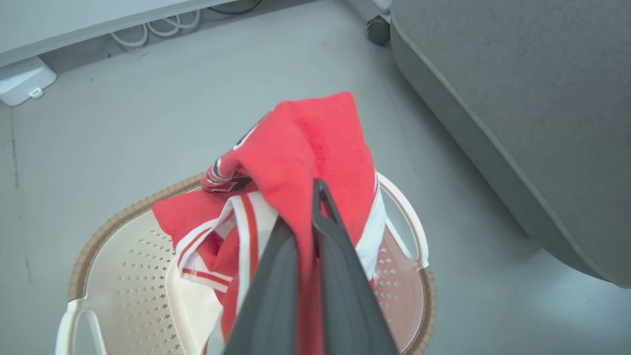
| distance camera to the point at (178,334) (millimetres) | 289 |
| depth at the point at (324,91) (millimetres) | 494 |
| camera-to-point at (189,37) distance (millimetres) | 504 |
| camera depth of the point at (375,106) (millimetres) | 499 |
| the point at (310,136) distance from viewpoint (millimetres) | 103 |
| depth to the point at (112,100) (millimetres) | 420 |
